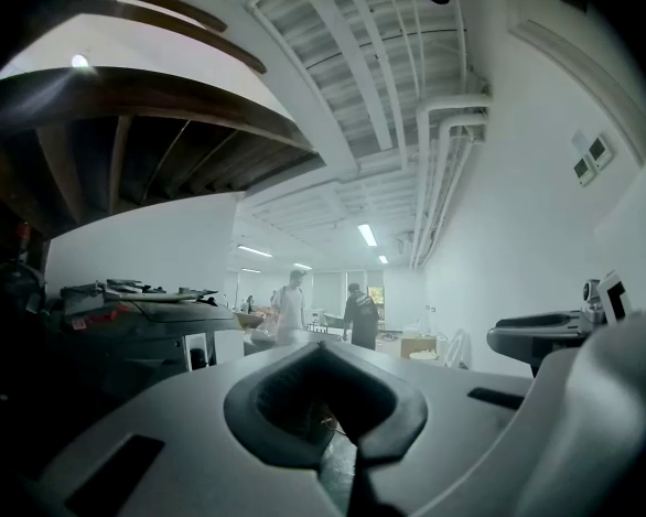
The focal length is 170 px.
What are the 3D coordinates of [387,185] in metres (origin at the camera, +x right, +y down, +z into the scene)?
(0.930, -1.048, 2.215)

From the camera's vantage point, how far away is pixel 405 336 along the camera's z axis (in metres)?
3.032

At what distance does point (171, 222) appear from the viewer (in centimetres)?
133.3

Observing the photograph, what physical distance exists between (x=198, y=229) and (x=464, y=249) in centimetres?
333.9

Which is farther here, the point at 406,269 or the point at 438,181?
the point at 406,269

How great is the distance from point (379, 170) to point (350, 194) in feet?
3.082

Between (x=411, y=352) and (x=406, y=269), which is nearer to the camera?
(x=411, y=352)

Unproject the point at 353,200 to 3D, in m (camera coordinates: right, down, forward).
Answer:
(0.500, -0.962, 2.640)

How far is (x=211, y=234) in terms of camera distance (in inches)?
71.23

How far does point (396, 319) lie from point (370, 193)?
5020mm

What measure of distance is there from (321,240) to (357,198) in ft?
6.913

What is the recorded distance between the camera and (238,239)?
4.355 meters

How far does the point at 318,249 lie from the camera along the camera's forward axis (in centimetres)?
515.0

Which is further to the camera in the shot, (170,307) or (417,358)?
(417,358)

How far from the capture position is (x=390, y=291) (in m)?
5.951

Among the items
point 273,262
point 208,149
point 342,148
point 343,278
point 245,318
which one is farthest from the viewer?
point 343,278

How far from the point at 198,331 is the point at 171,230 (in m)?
1.582

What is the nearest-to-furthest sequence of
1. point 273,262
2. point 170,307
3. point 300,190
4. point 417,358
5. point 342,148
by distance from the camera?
point 170,307, point 342,148, point 300,190, point 417,358, point 273,262

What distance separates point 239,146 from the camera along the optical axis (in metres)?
0.999

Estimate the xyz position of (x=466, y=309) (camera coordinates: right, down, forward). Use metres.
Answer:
(1.873, 0.653, 1.741)

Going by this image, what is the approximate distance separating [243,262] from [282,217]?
2.933 metres

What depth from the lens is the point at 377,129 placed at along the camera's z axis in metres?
1.083

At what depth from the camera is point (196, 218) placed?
1.612 meters
